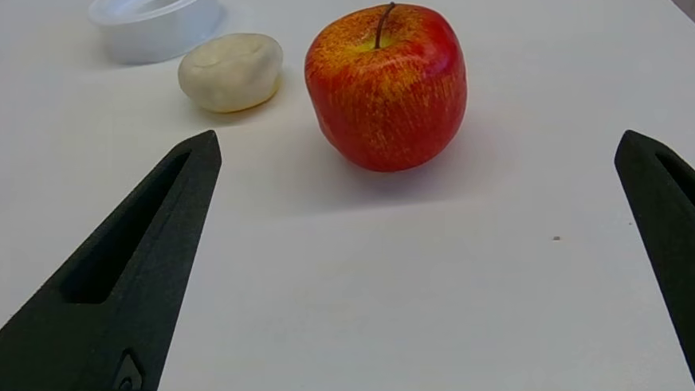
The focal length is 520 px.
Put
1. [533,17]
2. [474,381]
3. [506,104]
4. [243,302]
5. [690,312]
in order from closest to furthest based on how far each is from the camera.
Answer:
1. [690,312]
2. [474,381]
3. [243,302]
4. [506,104]
5. [533,17]

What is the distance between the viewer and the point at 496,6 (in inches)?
17.62

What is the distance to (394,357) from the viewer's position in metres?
0.239

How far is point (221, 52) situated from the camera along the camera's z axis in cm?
37.7

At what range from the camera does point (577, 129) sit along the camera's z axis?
0.322 meters

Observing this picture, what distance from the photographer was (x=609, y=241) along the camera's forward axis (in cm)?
26.2

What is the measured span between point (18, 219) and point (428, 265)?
0.266m

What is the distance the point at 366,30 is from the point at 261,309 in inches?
6.23

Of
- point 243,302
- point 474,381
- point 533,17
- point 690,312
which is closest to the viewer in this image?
point 690,312

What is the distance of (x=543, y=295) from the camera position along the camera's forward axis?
24.8 centimetres

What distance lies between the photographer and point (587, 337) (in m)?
0.230

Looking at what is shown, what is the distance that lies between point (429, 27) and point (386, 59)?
0.123ft

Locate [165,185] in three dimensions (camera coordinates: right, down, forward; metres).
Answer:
(-0.039, -0.002, 0.113)

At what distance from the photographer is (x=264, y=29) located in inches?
19.00

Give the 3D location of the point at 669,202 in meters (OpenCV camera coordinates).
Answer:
(0.068, 0.001, 0.106)

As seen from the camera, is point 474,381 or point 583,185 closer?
point 474,381

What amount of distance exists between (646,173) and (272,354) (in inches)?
7.40

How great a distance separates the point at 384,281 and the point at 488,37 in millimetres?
245

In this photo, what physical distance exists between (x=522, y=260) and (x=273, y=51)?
9.19 inches

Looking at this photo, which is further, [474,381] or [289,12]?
[289,12]

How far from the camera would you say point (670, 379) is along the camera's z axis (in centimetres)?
21.2

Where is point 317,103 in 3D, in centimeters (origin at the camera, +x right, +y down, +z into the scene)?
(-1.6, -5.1, 28.6)

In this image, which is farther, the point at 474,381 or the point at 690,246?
the point at 474,381
